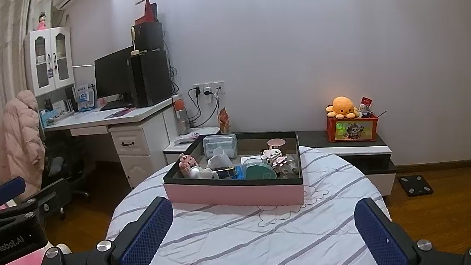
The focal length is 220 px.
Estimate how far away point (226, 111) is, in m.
1.489
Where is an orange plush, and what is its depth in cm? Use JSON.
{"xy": [343, 108], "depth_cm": 129.0}
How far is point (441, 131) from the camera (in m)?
1.416
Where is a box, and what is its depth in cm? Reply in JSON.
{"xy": [361, 129], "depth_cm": 131.0}
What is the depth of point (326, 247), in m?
0.291
